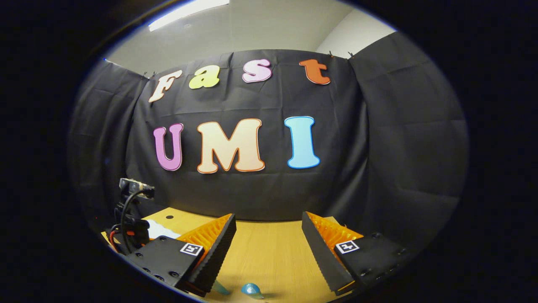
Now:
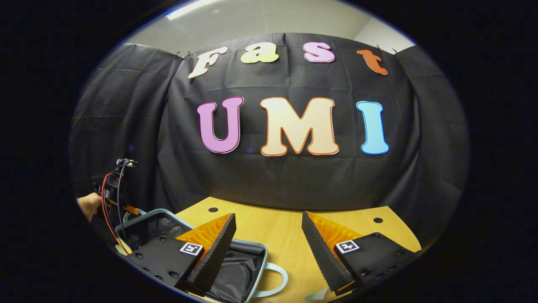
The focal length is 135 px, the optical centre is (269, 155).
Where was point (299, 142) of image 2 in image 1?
[227, 160]
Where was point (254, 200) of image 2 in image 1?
[201, 211]
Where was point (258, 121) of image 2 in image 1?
[195, 144]
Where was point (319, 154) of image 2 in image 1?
[246, 171]
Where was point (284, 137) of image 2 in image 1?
[215, 157]
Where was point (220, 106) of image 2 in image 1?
[168, 131]
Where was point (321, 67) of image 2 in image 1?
[255, 87]
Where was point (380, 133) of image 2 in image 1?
[309, 146]
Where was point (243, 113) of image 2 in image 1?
[184, 137]
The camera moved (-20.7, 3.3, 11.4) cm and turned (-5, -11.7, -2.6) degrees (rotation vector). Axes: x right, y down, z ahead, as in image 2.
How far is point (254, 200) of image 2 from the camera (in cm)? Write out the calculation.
Same point in image 1: (201, 211)
Lens distortion: too large to triangulate
Estimated depth ≈ 68.6 cm
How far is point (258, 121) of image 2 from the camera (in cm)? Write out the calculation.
Same point in image 1: (195, 144)
Lens distortion: too large to triangulate
Estimated depth ≈ 60.9 cm
